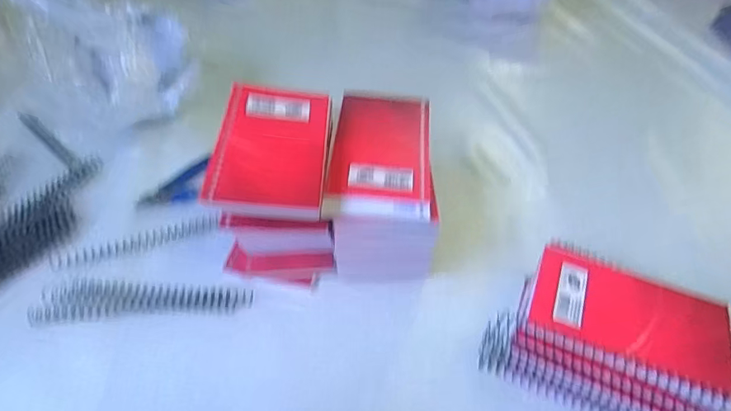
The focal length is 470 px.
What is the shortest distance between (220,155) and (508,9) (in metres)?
0.601

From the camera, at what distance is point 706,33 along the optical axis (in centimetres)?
75.3

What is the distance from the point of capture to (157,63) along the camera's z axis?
0.522m

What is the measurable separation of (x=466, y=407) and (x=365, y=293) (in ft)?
0.403

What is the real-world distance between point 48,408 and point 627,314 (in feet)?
1.352

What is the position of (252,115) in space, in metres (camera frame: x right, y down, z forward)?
(-0.090, -0.072, 0.376)

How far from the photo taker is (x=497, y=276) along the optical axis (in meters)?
0.430

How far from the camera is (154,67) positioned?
521mm

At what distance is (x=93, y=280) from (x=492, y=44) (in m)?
0.610

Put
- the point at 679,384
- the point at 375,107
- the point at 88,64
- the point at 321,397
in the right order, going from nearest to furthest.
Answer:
the point at 679,384 → the point at 321,397 → the point at 375,107 → the point at 88,64

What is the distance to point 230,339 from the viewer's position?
14.83 inches

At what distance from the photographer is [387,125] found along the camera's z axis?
41.4cm

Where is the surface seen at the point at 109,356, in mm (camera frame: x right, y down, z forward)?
(-196, 115, 361)

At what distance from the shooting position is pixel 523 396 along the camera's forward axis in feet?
1.165

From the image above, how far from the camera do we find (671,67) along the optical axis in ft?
2.396

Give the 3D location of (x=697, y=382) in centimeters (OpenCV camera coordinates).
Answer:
(20.5, 10.9, 29.2)

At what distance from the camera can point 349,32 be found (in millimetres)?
790

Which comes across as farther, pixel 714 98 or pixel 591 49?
pixel 591 49

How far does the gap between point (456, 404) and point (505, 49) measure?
1.759ft

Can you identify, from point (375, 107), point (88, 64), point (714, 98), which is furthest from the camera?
point (714, 98)

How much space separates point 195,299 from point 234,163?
0.442 feet

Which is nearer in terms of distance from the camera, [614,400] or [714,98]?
[614,400]

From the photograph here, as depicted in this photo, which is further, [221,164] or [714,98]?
[714,98]
